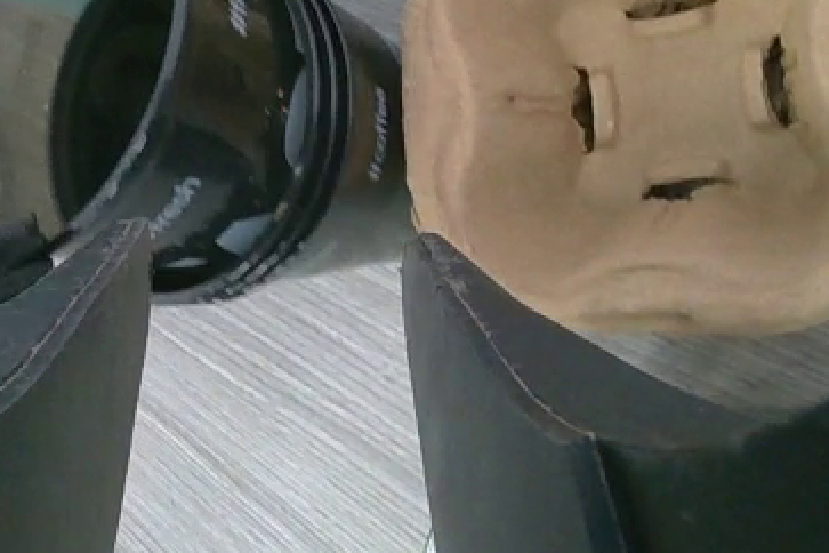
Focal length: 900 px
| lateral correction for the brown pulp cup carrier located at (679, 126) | Right. |
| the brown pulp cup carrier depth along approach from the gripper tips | 6.2 cm. |
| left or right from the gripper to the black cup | Left. |
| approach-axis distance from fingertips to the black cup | 8.1 cm. |
